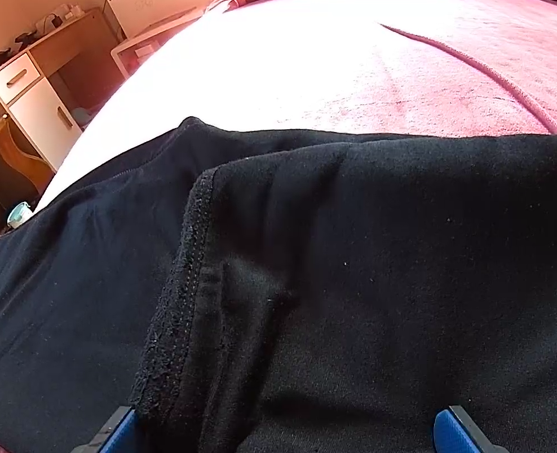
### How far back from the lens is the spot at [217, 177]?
6.2 inches

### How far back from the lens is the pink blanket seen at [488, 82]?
9.6 inches

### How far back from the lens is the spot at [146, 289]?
6.8 inches

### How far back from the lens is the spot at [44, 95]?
48.9 inches

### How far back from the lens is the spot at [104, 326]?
6.5 inches

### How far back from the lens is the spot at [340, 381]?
4.2 inches

